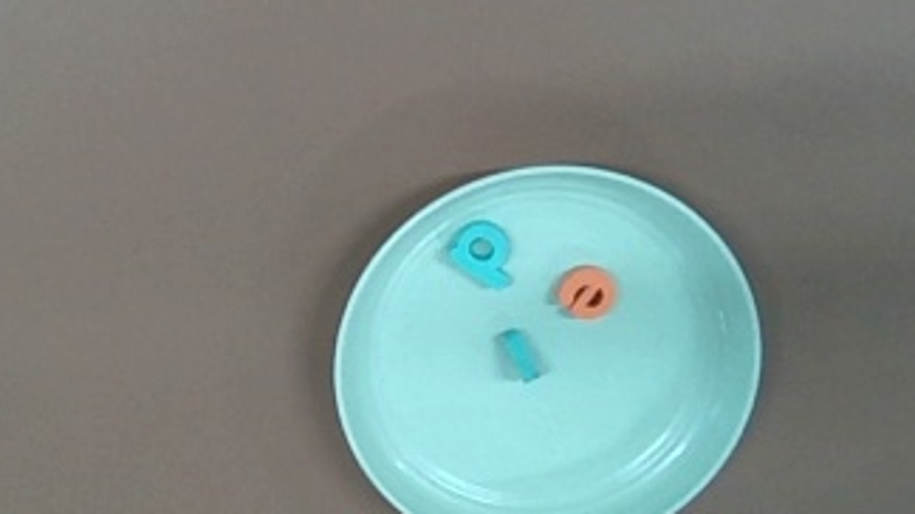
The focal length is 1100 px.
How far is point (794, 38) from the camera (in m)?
0.487
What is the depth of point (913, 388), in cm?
53.4
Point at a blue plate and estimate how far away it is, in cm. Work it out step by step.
Pixel: (526, 427)
Edges: (399, 509), (693, 216)
Size in pixels = sqrt((693 - 399)^2 + (509 - 216)^2) = 415 px
Real size: about 19.6 cm
Distance = focal length * real size / size in pixels = 1100 * 19.6 / 415 = 52.0 cm
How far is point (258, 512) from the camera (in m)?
0.563
